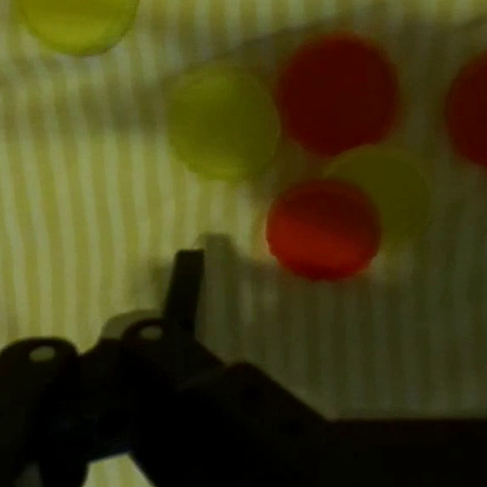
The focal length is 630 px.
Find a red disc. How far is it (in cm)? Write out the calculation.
Position in the image: (336, 92)
Opposite edges: (280, 110), (395, 76)
Apparent size = √((395 - 280)² + (110 - 76)²) = 120 px
Actual size ≈ 3.2 cm
Depth = focal length × actual size / apparent size = 630 × 3.2 / 120 = 16.8 cm
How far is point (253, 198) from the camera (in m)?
0.181
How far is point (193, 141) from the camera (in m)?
0.176
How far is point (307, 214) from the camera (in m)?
0.169
